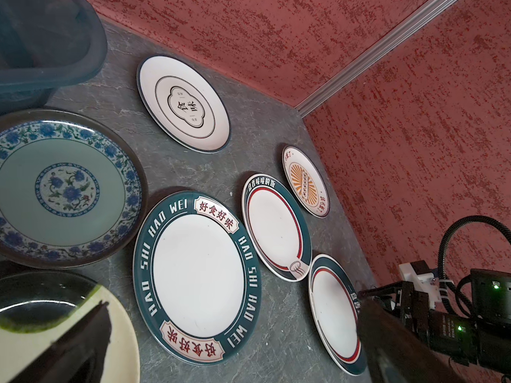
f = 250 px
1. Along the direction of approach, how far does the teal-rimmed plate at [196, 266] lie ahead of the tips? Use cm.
About 16.5 cm, forward only.
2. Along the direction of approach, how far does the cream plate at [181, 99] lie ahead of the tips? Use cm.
About 37.1 cm, forward only.
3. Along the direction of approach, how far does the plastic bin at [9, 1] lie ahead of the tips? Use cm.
About 28.6 cm, forward only.
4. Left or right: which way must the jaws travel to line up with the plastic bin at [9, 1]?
Left for the plastic bin at [9, 1].
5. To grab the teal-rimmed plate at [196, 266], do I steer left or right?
Left, judging by the image.
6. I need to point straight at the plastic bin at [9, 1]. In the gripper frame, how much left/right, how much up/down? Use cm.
It's 25.7 cm left and 12.2 cm up.
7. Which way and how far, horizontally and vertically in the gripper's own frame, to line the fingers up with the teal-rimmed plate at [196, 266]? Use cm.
It's 4.3 cm left and 14.4 cm down.
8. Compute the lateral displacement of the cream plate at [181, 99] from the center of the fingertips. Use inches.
It comes to 3.3 in left.
